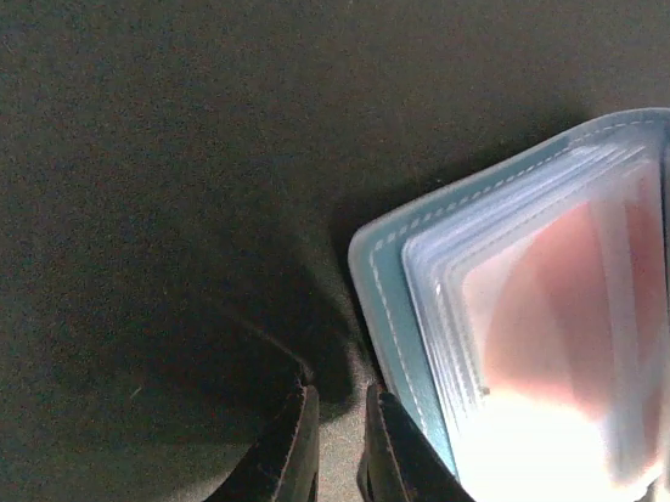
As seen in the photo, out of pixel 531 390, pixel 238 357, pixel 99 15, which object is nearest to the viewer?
pixel 99 15

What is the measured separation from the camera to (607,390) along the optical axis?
0.13 m

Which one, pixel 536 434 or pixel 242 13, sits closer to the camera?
pixel 242 13

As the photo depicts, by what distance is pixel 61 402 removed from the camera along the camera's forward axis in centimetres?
7.9

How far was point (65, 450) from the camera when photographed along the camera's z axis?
0.265 ft

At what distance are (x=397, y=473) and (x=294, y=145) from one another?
5.5 centimetres

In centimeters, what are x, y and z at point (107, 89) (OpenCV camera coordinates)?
(-3.4, -2.4, 7.1)

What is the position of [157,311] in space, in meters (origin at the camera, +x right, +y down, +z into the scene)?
(-0.030, 0.010, 0.082)

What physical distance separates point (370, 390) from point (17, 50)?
0.08m

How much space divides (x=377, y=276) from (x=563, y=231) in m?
0.05

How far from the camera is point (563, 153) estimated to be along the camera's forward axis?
110 mm

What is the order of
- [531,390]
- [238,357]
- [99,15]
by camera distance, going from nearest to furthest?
[99,15]
[238,357]
[531,390]

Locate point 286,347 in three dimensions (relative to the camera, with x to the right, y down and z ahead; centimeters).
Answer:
(-0.9, 1.9, 9.3)

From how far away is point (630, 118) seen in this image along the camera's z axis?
115 millimetres

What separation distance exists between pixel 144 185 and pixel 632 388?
5.43 inches

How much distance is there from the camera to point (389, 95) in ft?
0.29

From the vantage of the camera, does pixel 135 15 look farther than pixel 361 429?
No

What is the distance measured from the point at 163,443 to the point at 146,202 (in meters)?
0.04

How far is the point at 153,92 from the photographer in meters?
0.07

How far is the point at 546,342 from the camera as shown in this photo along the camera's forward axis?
11.6 centimetres

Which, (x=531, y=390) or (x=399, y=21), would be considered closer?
(x=399, y=21)

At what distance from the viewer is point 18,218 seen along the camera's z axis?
71 mm
